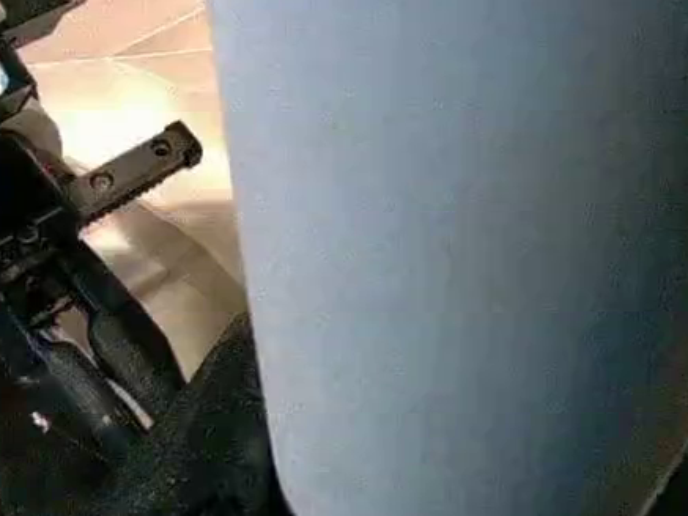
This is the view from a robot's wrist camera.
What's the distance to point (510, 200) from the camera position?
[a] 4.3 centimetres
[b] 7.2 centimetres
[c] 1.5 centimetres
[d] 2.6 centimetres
[a] 4.3 centimetres
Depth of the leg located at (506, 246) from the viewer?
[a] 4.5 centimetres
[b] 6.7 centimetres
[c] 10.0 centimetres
[a] 4.5 centimetres
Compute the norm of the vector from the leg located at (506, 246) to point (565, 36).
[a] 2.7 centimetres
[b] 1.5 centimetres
[b] 1.5 centimetres
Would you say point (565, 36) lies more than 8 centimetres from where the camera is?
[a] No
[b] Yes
[a] No
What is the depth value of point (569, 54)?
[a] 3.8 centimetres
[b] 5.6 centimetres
[a] 3.8 centimetres
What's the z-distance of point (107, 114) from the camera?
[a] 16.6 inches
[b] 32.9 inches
[a] 16.6 inches
